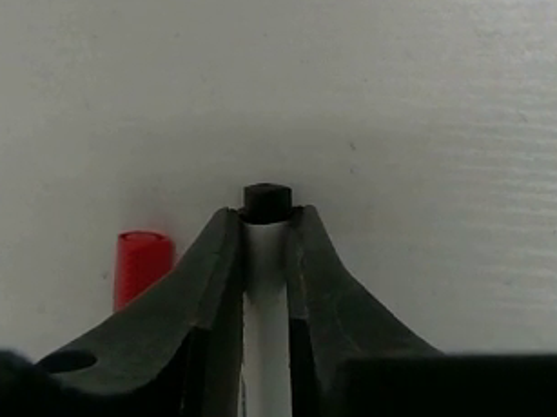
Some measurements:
What's the distance to the white pen at (263, 414) from the camera position in m?
Answer: The white pen at (263, 414) sits about 0.161 metres away.
Checking: how far is the red-capped pen at (142, 263) from my camera right now in m?
Answer: Depth: 0.156 metres.
The spot at (280, 372) and the white pen at (263, 414): distance in m?
Answer: Best guess: 0.011 metres.
Which has the lower depth value, the spot at (144, 182) or the spot at (111, 379)?
Answer: It's the spot at (111, 379).
How far from the camera would you say the spot at (280, 372) is in m?
Answer: The camera is 0.159 metres from the spot at (280, 372).
is the spot at (58, 129) nearer to camera compared to the spot at (202, 265)
Answer: No.
